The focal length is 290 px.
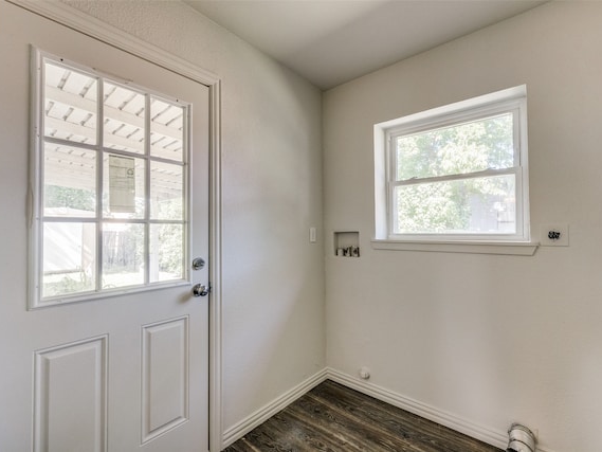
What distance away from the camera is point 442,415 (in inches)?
70.7

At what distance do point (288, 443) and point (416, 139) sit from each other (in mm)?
2137

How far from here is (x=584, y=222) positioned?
1371 mm

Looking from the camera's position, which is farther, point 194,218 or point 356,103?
point 356,103

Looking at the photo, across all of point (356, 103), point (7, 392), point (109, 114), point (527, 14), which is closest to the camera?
point (7, 392)

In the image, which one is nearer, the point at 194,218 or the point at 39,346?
the point at 39,346

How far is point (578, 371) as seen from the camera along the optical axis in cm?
139

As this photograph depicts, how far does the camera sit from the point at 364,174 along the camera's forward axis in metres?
2.18

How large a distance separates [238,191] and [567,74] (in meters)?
1.85

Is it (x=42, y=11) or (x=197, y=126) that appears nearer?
(x=42, y=11)

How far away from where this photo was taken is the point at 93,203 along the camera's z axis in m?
1.23

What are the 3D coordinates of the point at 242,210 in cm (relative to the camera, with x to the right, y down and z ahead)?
(-35, -10, 179)

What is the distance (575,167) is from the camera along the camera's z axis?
140 cm

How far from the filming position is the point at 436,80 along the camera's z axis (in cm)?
182

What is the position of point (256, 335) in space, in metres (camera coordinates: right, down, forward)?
(-0.28, 0.70, 1.86)

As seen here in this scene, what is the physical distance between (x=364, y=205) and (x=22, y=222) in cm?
185

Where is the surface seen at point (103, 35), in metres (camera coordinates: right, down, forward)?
(-0.83, -0.80, 1.25)

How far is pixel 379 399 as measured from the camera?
6.79 feet

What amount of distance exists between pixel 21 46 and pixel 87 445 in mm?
1541

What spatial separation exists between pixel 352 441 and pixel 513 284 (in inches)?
50.4

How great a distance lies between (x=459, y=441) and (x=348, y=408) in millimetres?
679

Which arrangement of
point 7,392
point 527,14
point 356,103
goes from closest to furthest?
point 7,392
point 527,14
point 356,103

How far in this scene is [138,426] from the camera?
52.7 inches
